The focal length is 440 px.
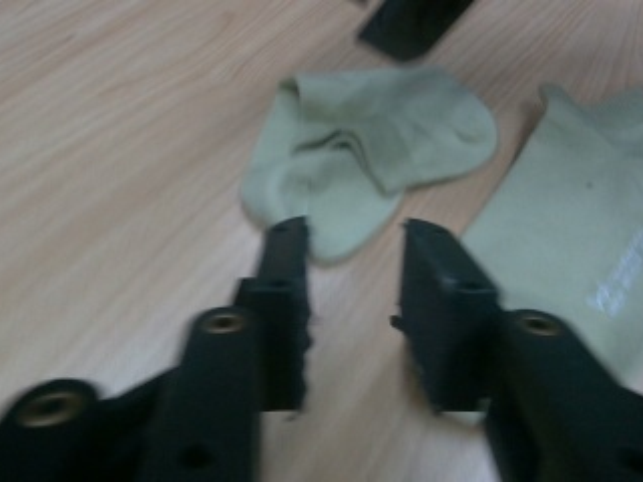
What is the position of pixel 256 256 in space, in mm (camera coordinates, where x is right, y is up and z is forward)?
(-27, -6, 176)

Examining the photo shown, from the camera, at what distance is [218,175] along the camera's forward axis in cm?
19.8

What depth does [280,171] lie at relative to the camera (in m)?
0.197

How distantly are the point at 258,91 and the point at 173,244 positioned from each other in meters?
0.100

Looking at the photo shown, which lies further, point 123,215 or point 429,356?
point 123,215

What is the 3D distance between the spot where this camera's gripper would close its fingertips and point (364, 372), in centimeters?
5.5

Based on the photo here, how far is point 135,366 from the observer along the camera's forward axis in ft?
0.495

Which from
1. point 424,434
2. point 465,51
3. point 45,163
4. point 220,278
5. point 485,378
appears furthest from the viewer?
point 465,51

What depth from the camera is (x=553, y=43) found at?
0.257 metres

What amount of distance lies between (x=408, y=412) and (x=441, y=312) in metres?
0.077

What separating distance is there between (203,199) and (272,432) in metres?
0.101

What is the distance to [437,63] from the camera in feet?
0.799

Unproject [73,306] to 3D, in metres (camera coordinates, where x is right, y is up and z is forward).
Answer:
(-0.094, -0.025, 0.163)

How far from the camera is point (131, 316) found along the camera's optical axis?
0.161 metres

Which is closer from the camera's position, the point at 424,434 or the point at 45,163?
the point at 424,434

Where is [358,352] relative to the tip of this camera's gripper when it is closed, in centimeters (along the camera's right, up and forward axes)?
(0.5, -3.3, 4.2)

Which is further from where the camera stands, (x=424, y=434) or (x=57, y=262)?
(x=57, y=262)

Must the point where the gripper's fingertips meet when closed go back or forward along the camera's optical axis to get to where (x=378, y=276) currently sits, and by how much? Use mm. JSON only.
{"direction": "forward", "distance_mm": 59}

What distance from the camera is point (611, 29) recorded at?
0.871 feet

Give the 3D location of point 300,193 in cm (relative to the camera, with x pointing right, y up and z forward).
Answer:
(-1.0, 2.1, 19.4)

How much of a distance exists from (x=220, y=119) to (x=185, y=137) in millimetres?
20

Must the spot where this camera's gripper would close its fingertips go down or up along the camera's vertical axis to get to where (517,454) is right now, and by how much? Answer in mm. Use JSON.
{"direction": "down", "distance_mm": 26}

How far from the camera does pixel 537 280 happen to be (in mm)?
169

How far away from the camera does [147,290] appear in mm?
167

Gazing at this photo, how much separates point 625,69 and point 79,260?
0.297 m

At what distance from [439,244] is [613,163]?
0.515 ft

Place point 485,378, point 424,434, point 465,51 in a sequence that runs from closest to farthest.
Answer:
1. point 485,378
2. point 424,434
3. point 465,51
